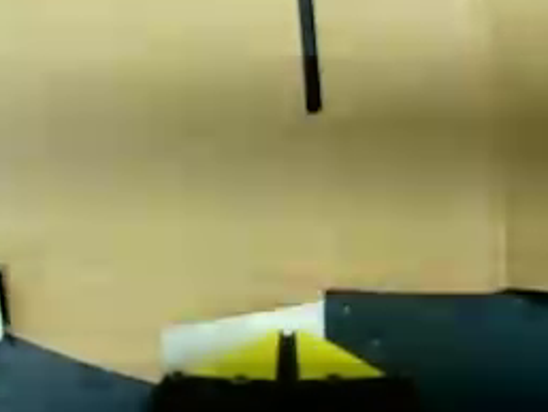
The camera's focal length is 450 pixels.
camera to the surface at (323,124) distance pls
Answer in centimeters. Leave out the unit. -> 11.0
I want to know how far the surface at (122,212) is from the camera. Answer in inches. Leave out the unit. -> 5.5
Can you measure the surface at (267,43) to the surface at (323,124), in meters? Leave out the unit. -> 0.028
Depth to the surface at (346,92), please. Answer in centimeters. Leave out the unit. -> 10.7
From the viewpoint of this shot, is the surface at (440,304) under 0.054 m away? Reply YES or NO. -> NO
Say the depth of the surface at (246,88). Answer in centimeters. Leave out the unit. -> 11.9
